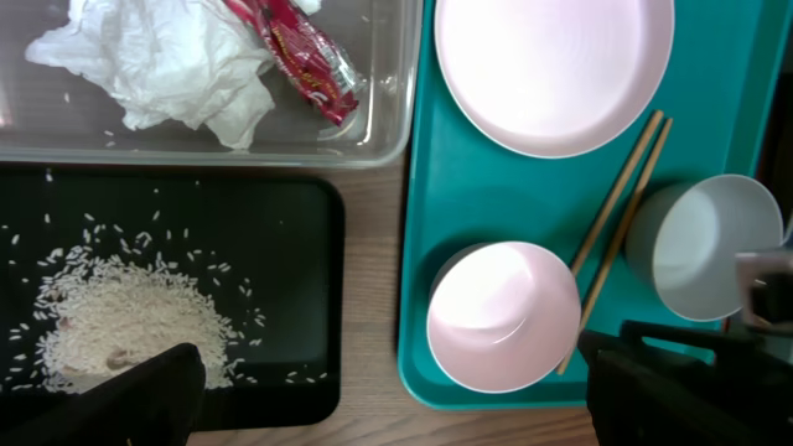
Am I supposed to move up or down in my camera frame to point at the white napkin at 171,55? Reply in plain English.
Up, in its own frame.
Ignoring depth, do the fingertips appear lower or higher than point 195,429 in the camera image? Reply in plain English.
In the camera image, the fingertips appear higher than point 195,429.
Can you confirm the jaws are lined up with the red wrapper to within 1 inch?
no
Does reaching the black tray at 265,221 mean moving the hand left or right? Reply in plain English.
Should be left.
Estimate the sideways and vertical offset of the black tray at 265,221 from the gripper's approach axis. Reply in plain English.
Go 3.9 inches left and 2.3 inches down.
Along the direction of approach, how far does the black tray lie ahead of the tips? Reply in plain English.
8.0 inches forward.
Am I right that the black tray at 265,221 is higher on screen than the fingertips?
Yes.
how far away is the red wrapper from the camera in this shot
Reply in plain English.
Approximately 10.3 inches.
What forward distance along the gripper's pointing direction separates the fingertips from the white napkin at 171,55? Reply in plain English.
About 7.0 inches.
